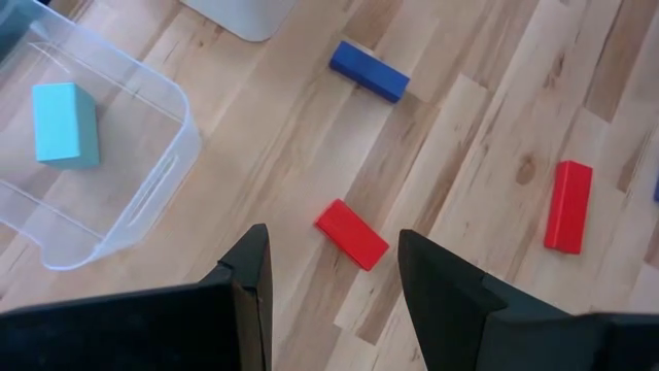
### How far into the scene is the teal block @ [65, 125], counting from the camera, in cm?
25.2

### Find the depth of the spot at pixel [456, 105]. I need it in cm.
34.1

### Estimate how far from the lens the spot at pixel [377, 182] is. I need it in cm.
31.9

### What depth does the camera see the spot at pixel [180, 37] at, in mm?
309

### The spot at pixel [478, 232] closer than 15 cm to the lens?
No.

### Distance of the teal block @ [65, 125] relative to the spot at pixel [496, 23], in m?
0.420

